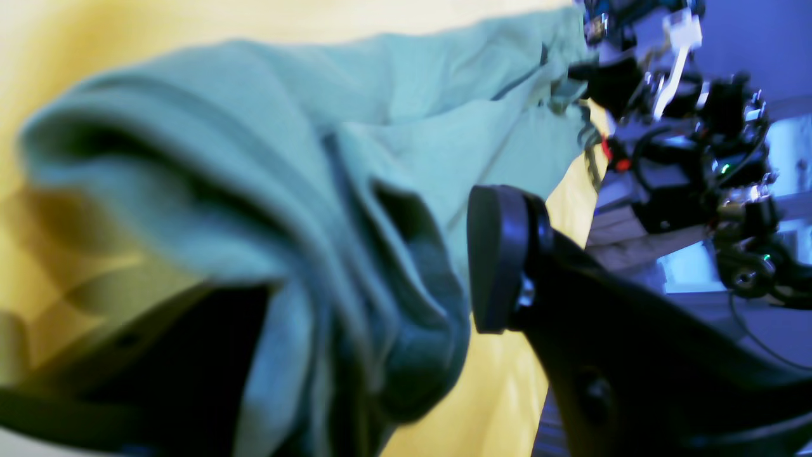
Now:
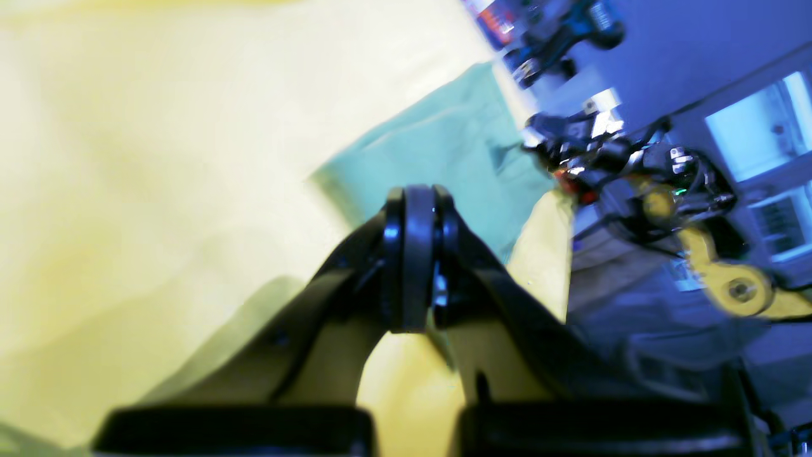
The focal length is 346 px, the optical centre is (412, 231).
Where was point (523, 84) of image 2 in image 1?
[588, 40]
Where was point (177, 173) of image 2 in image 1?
out of view
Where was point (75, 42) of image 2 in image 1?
out of view
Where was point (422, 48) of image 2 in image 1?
out of view
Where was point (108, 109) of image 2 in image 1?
out of view
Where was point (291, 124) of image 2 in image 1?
out of view
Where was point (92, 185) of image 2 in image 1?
out of view
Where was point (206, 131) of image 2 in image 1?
out of view
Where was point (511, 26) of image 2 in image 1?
out of view
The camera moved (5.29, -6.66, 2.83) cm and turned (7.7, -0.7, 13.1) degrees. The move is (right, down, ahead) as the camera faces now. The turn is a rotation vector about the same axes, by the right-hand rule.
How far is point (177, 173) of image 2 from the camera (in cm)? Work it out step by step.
In image 1: out of view, so can't triangulate
Depth by eye ≈ 14.8 cm
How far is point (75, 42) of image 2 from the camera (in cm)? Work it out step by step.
In image 1: out of view, so can't triangulate
Depth by eye ≈ 13.6 cm
